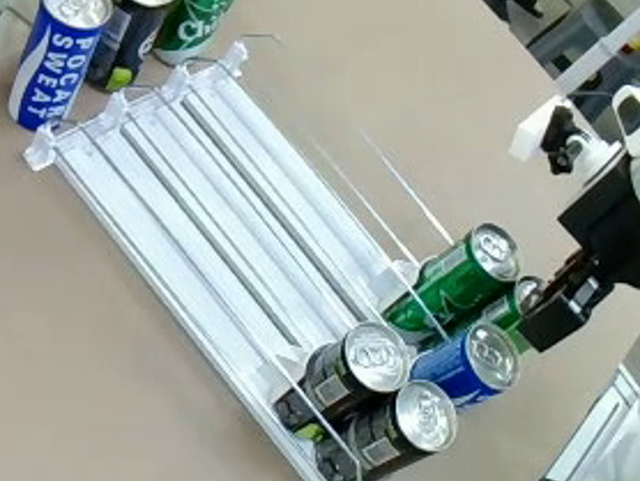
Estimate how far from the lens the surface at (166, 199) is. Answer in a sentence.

From where the picture was taken, the surface at (166, 199) is about 681 mm away.

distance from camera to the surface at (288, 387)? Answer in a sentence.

The surface at (288, 387) appears at a camera distance of 647 mm.

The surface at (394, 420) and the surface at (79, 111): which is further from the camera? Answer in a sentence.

Between the surface at (394, 420) and the surface at (79, 111), the greater distance from the camera belongs to the surface at (79, 111).

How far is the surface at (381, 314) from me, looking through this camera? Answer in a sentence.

From the viewpoint of this photo, the surface at (381, 314) is 735 mm away.

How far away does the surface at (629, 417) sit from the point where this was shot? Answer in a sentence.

In this image, the depth of the surface at (629, 417) is roughly 1079 mm.

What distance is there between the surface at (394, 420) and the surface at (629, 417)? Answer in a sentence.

The direct distance between the surface at (394, 420) and the surface at (629, 417) works out to 663 mm.

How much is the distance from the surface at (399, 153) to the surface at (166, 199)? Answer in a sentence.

The straight-line distance between the surface at (399, 153) and the surface at (166, 199) is 284 mm.

